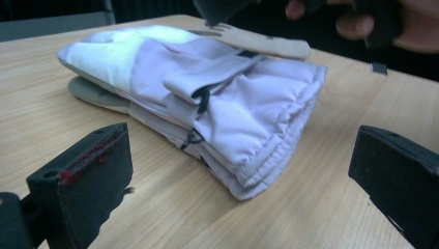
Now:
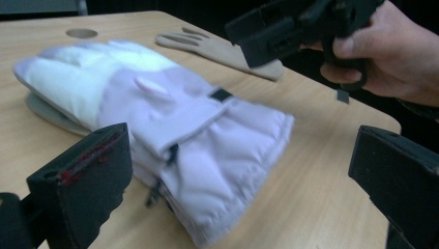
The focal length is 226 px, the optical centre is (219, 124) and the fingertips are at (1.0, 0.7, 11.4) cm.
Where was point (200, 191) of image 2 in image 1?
[234, 130]
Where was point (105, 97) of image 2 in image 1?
[136, 60]
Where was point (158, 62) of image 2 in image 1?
[184, 36]
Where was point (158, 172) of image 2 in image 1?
[191, 123]
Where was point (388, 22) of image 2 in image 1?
out of view
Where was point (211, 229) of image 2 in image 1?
[248, 165]
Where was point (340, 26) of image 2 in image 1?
out of view
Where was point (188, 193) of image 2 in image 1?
[222, 134]
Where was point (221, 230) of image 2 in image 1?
[258, 170]
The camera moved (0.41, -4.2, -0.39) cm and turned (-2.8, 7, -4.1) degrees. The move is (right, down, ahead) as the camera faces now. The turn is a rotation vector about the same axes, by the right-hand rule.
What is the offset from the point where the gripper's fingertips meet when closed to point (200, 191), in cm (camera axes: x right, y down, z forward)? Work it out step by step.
Match in image 1: (234, 130)
Lens distortion: small
With the camera's turn undone = (234, 130) rotated by (2.8, -7, 4.1) degrees = (206, 119)
Parallax in y = 119 − 191 = -72 px
Pixels from centre = 119 − 124 = -5 px
Depth = (focal length × move down − pixels from centre × move ahead) ÷ parallax = (226 × (-4.2) − (-5) × (-0.39)) ÷ (-72) = (-949.2 − 1.95) ÷ (-72) = -951.15 ÷ (-72) = 13.2 cm
Right of the camera = (x − centre x) × depth ÷ focal length = (200 − 219) × 13.2 ÷ 226 = -1.1 cm
Down from the camera = (y − centre y) × depth ÷ focal length = (191 − 124) × 13.2 ÷ 226 = 3.9 cm
Offset = (right, down, depth) − fingertips = (-1.1, 3.9, 13.2) − (1.0, 0.7, 11.4) = (-2.1, 3.2, 1.8) cm
Would closing now pinch that exact spot? no
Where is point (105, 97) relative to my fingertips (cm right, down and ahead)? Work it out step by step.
Match in image 1: (136, 60)
Lens distortion: small
With the camera's turn undone = (136, 60) rotated by (2.8, -7, 4.1) degrees = (107, 37)
Parallax in y = 37 − 97 = -60 px
Pixels from centre = 37 − 124 = -87 px
Depth = (focal length × move down − pixels from centre × move ahead) ÷ parallax = (226 × (-4.2) − (-87) × (-0.39)) ÷ (-60) = (-949.2 − 33.93) ÷ (-60) = -983.13 ÷ (-60) = 16.4 cm
Right of the camera = (x − centre x) × depth ÷ focal length = (105 − 219) × 16.4 ÷ 226 = -8.3 cm
Down from the camera = (y − centre y) × depth ÷ focal length = (97 − 124) × 16.4 ÷ 226 = -2.0 cm
Offset = (right, down, depth) − fingertips = (-8.3, -2.0, 16.4) − (1.0, 0.7, 11.4) = (-9.3, -2.7, 5.0) cm
Would closing now pinch that exact spot? no
